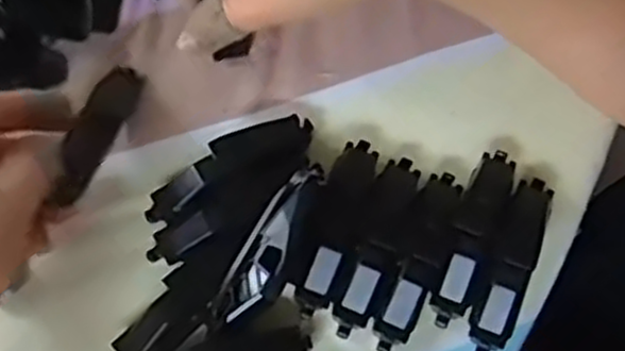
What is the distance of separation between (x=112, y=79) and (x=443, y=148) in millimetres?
158

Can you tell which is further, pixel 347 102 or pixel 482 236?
pixel 347 102

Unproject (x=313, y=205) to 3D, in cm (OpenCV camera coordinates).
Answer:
(0.0, 1.3, 34.1)

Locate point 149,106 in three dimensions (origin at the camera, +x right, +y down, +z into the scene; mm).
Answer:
(-77, -33, 390)

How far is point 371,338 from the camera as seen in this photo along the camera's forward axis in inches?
13.47

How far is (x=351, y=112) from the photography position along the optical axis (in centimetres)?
38.2

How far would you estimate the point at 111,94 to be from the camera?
379 mm

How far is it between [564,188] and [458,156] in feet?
0.167

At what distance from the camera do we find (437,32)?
0.398 metres

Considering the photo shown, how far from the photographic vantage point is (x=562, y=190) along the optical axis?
36.8 cm

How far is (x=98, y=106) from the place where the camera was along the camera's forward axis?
369 millimetres

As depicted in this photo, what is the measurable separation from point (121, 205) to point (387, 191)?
0.120 metres

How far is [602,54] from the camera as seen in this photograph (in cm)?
35.6

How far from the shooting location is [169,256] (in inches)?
13.90

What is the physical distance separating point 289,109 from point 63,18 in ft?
0.391

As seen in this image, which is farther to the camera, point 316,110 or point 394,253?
point 316,110

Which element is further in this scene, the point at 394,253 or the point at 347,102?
the point at 347,102

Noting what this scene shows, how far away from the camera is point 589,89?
0.371 m

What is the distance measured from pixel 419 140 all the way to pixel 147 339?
0.491 ft

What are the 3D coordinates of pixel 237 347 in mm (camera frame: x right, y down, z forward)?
(-30, 70, 334)

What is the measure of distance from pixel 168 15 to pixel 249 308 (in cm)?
16.3
